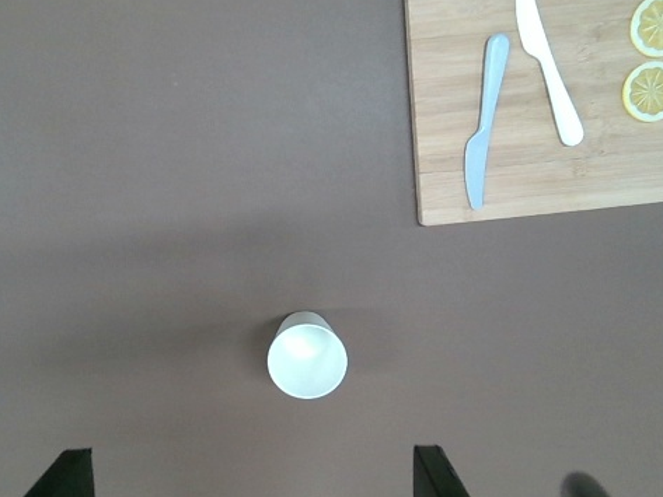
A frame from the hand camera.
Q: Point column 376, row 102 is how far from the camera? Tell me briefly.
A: Point column 376, row 102 lies at roughly 0.568m from the camera.
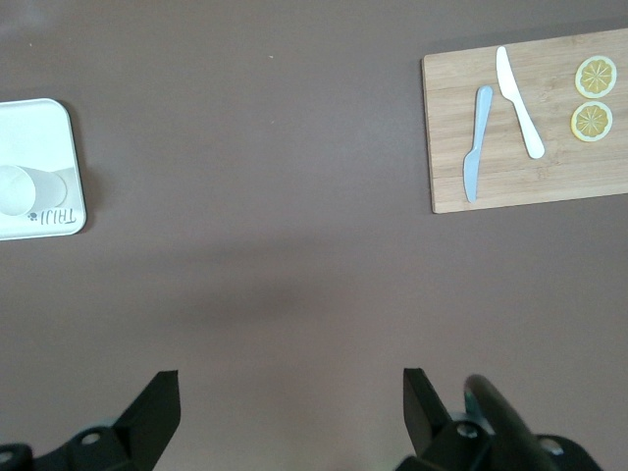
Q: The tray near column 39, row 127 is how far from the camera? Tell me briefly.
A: The tray near column 39, row 127 lies at roughly 0.611m from the camera.
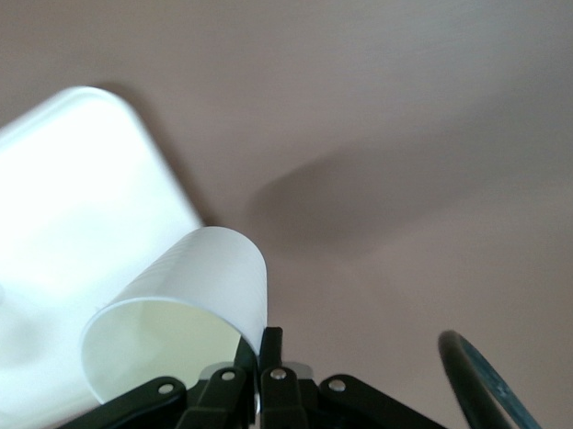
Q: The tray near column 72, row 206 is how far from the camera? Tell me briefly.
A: The tray near column 72, row 206 lies at roughly 0.270m from the camera.
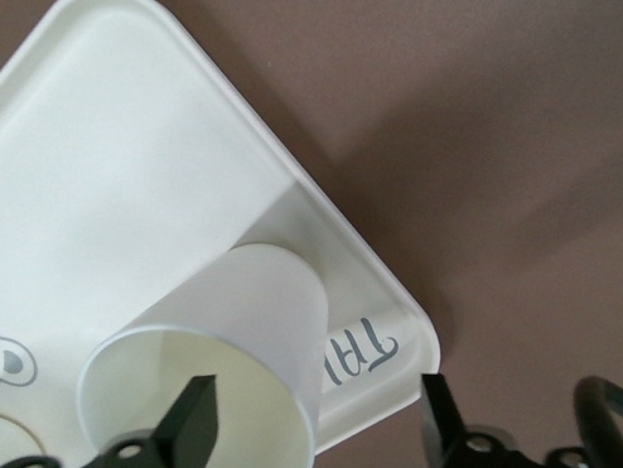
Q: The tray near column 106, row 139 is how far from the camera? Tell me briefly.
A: The tray near column 106, row 139 lies at roughly 0.216m from the camera.
